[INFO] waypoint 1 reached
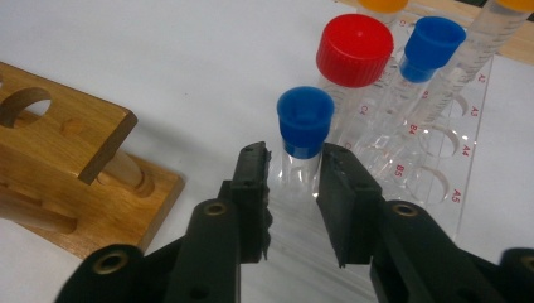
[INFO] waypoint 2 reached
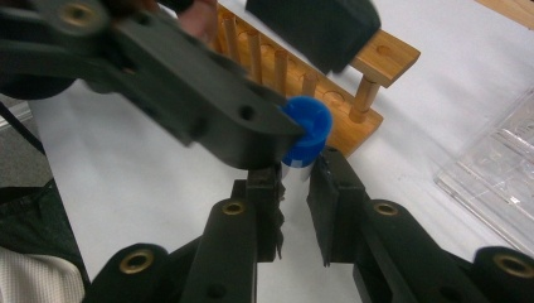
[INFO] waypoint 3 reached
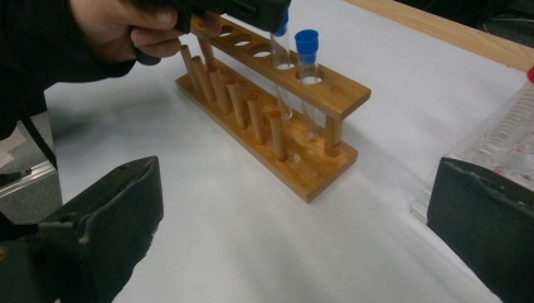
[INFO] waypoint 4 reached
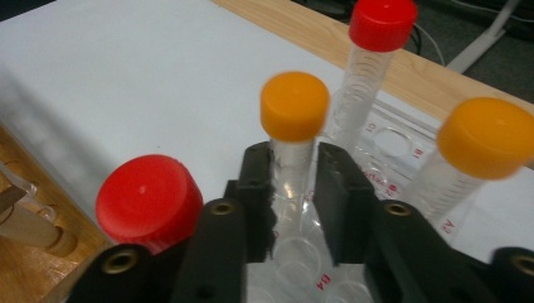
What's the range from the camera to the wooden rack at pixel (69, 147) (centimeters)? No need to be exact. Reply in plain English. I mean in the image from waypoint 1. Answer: The depth is 11 centimetres.
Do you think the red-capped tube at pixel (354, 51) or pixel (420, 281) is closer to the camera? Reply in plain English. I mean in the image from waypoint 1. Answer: Pixel (420, 281), by the look of it.
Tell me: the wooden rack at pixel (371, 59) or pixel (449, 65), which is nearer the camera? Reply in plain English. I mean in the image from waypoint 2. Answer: I'd say the wooden rack at pixel (371, 59).
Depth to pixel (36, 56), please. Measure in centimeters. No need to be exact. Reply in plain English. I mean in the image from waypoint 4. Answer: Somewhere near 31 centimetres.
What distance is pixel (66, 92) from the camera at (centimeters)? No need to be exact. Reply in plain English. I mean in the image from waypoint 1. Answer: The depth is 12 centimetres.
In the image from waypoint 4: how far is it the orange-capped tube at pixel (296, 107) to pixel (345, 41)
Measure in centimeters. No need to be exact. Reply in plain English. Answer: 30 centimetres
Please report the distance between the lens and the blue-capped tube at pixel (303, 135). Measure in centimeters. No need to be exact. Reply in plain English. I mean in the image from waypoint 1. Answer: It's about 7 centimetres away.
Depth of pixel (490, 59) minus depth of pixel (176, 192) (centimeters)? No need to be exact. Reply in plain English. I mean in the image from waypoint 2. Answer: Roughly 7 centimetres farther from the camera.
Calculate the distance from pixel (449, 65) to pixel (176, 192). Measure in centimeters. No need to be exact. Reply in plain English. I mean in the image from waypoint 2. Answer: I get 30 centimetres.
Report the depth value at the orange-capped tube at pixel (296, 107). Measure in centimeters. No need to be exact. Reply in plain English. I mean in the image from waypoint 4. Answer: About 7 centimetres from the camera.
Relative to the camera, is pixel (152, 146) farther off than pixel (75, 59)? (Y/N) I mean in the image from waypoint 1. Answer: N
